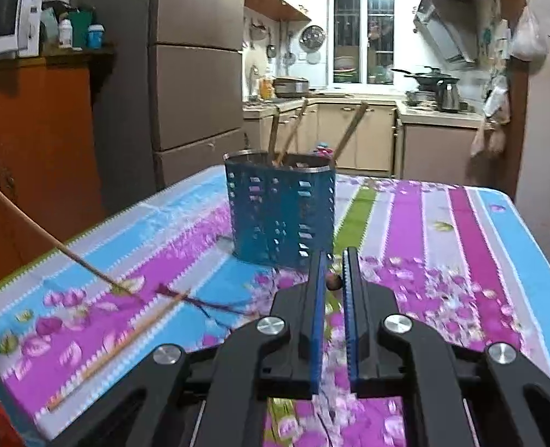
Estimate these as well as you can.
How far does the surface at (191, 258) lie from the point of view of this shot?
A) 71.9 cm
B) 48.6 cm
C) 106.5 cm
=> B) 48.6 cm
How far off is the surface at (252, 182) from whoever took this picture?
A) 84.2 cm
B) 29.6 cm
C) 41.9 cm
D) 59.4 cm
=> C) 41.9 cm
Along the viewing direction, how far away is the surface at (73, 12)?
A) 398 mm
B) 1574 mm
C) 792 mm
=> C) 792 mm
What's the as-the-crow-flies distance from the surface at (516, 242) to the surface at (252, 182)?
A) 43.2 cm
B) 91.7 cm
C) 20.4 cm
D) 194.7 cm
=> A) 43.2 cm
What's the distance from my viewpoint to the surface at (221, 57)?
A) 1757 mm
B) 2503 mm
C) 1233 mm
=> C) 1233 mm
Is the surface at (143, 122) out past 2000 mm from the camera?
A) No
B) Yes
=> A) No
